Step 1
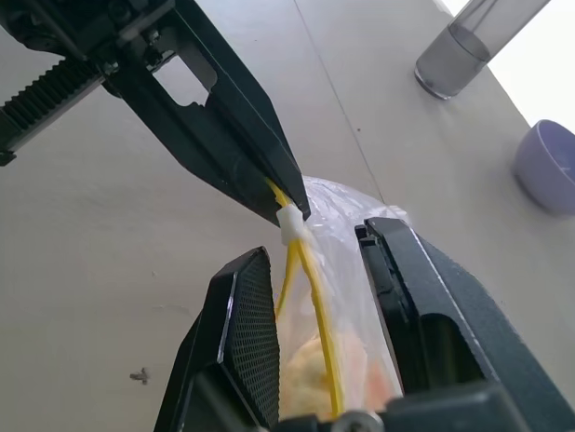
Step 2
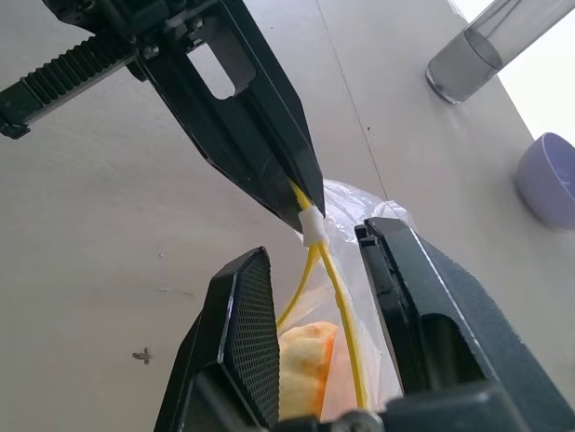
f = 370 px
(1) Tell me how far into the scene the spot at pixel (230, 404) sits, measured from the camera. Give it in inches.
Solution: approx. 2.5 inches
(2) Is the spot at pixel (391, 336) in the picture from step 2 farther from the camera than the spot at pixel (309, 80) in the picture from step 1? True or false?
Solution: false
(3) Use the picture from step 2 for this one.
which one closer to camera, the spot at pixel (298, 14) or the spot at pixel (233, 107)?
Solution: the spot at pixel (233, 107)
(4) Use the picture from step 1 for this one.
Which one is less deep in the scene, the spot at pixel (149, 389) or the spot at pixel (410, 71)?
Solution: the spot at pixel (149, 389)
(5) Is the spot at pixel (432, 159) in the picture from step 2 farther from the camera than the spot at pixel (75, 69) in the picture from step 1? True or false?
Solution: true
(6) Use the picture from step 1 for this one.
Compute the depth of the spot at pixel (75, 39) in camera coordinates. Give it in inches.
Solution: approx. 3.8 inches
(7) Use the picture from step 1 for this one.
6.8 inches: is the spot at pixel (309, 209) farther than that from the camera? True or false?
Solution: false
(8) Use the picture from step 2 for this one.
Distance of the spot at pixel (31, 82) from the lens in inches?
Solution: approx. 4.0 inches
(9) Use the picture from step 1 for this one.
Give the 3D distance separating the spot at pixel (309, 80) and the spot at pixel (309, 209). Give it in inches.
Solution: approx. 11.1 inches
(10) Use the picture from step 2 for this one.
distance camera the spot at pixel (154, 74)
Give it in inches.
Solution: approx. 4.3 inches
